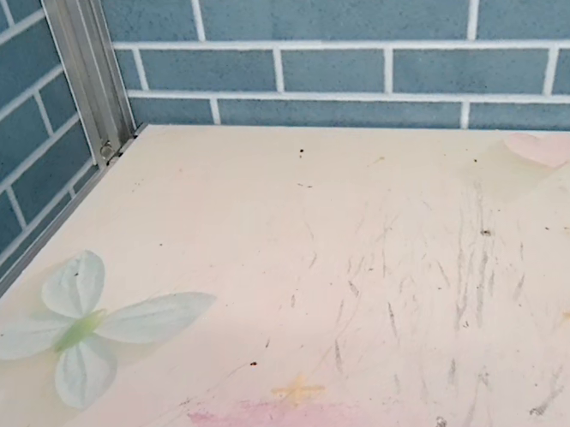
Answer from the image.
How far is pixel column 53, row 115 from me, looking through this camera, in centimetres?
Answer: Around 49.8 cm
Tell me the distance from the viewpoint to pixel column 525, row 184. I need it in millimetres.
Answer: Around 371 mm
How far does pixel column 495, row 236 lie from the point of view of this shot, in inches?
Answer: Around 13.1 in
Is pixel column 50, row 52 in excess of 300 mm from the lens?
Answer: Yep
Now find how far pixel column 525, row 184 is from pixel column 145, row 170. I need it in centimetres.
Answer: Around 27.2 cm
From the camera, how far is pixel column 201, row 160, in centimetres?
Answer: Around 44.5 cm
